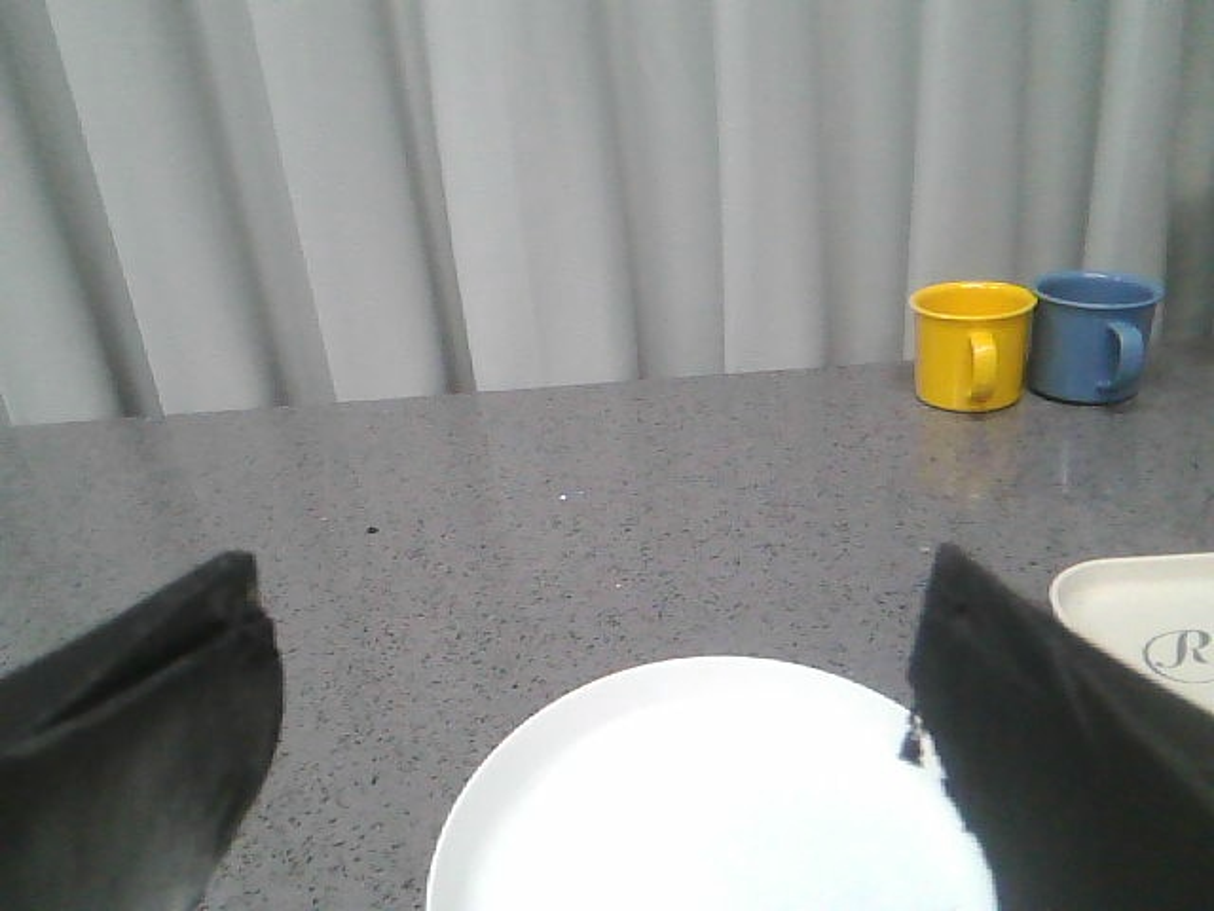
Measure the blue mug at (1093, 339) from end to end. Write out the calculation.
Actual size: about 9.2 cm
Opposite edges: (1089, 404), (1099, 271)
Size in pixels = sqrt((1099 - 1089)^2 + (404 - 271)^2) = 133 px
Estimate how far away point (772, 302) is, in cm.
69.5
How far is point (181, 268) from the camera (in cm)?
70.8
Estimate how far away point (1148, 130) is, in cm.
62.0
